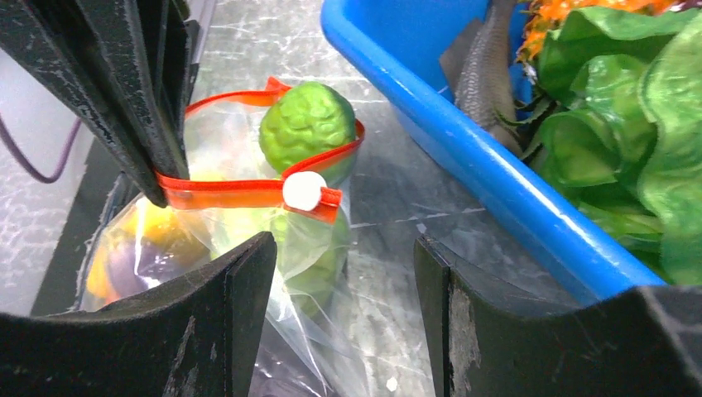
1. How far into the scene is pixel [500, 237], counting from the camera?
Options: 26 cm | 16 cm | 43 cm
26 cm
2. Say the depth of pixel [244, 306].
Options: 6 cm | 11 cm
11 cm
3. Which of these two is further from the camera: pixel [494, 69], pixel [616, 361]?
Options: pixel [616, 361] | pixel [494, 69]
pixel [494, 69]
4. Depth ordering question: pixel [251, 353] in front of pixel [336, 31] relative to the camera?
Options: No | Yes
Yes
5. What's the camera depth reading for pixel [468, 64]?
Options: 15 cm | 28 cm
28 cm
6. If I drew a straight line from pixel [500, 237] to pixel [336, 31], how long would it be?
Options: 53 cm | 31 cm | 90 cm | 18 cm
18 cm
